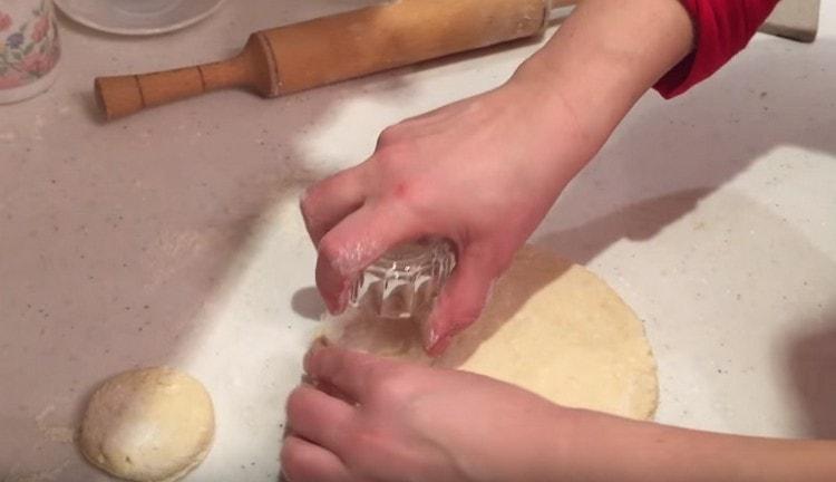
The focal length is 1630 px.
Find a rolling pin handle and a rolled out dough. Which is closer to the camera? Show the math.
Rolling pin handle: pixel (173, 85), depth ≈ 107.1 cm
Rolled out dough: pixel (537, 337), depth ≈ 95.6 cm
Compare the depths: 95.6 < 107.1
Closer to the camera: rolled out dough
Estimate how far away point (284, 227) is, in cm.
102.5
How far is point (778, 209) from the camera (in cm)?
106.1
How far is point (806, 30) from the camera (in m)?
1.169
